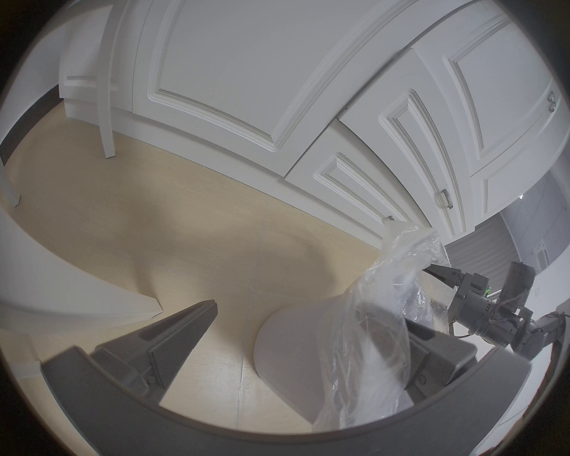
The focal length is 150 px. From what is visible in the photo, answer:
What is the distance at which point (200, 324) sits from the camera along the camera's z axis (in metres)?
0.072

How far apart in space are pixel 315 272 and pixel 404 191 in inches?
12.82

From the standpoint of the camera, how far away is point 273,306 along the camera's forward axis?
300 mm

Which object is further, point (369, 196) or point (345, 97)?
point (369, 196)

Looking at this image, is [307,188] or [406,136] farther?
[307,188]

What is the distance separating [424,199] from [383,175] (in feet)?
0.549

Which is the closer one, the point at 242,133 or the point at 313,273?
the point at 242,133

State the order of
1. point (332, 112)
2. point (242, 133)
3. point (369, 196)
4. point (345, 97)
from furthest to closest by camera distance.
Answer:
point (369, 196), point (242, 133), point (332, 112), point (345, 97)

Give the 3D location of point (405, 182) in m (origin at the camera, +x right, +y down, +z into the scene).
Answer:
(0.291, -0.111, 0.305)

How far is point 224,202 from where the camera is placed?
0.346 m

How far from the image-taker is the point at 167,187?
0.926 ft

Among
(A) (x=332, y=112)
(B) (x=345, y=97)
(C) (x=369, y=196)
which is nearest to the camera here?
(B) (x=345, y=97)

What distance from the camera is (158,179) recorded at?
27.5cm

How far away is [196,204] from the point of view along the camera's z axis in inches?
12.08

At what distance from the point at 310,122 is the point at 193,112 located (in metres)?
0.227

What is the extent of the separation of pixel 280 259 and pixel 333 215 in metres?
0.233

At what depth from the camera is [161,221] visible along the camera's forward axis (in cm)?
25.1

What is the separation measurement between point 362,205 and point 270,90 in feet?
1.200

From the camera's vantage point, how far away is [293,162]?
1.058 ft

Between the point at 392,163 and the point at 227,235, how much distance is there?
388 millimetres

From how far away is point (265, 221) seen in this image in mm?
387

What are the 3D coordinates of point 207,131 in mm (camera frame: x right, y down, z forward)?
(-158, -198, 263)

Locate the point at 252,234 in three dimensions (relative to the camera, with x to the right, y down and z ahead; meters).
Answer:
(-0.074, 0.015, 0.351)
